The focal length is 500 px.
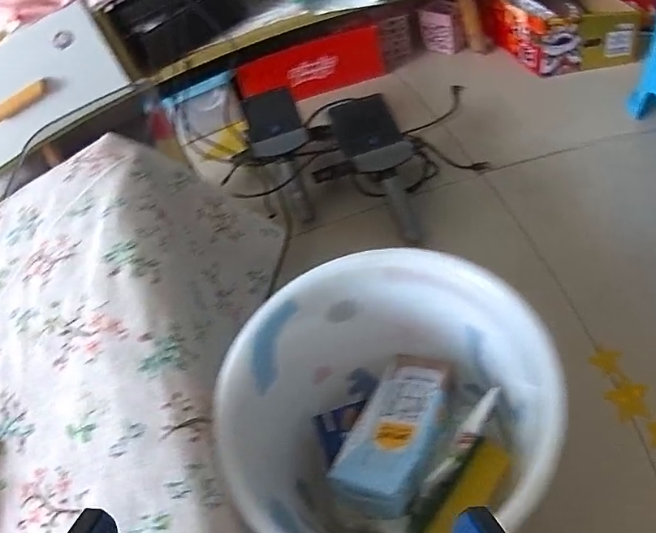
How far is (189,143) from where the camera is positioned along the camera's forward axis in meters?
0.900

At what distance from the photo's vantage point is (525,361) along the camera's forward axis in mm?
262

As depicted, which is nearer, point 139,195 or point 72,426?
point 72,426

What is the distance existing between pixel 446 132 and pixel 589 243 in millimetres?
313

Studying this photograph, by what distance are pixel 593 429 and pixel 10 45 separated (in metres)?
0.964

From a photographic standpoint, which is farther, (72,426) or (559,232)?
(559,232)

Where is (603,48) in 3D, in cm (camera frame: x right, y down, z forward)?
(56.7, -48.5, 86.1)

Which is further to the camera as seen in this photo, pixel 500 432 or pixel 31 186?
pixel 31 186

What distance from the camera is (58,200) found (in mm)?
401

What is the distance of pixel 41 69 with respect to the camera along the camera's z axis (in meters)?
0.671

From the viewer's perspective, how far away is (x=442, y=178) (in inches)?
30.13

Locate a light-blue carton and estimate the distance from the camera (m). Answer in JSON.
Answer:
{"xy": [386, 440], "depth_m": 0.315}

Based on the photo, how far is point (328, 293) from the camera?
1.022 ft

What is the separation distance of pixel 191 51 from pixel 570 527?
86.5 centimetres

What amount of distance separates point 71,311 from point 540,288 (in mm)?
545

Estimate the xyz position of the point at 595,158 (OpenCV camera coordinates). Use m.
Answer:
(0.442, -0.202, 0.742)

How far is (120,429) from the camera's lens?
252mm

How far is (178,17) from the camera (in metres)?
0.714
